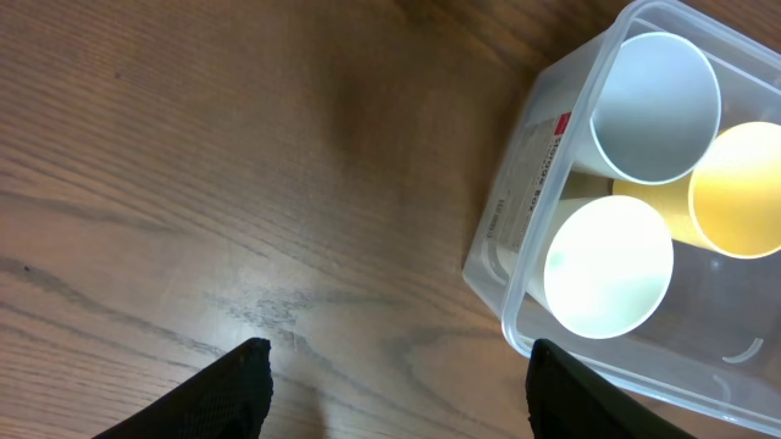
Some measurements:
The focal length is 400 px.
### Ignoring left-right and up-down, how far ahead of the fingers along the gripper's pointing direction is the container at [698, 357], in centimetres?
17.8 cm.

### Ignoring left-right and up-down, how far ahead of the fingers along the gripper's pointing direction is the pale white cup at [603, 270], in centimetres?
10.9 cm.

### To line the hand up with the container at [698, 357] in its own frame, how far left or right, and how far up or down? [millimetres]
259 mm right, 178 mm down.

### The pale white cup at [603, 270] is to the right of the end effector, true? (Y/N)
Y.

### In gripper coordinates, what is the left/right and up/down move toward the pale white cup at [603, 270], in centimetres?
11.4 cm right, 4.5 cm down.

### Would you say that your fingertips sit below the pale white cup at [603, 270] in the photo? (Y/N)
Y.

